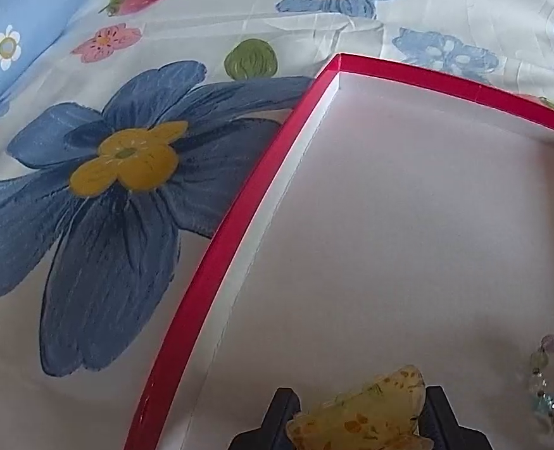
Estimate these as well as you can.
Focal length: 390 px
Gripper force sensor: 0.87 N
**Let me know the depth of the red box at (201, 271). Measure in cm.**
14 centimetres

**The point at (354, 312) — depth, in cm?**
15 centimetres

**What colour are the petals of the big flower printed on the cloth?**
Blue

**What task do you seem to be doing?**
I seem to be moving a small item into or out of a shallow box with my gripper.

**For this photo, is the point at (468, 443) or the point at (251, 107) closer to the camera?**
The point at (468, 443)

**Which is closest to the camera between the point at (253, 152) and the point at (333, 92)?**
The point at (253, 152)

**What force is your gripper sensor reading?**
My gripper force sensor is reading 0.87 N.

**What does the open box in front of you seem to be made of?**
It seems to be made of cardboard or stiff paper.

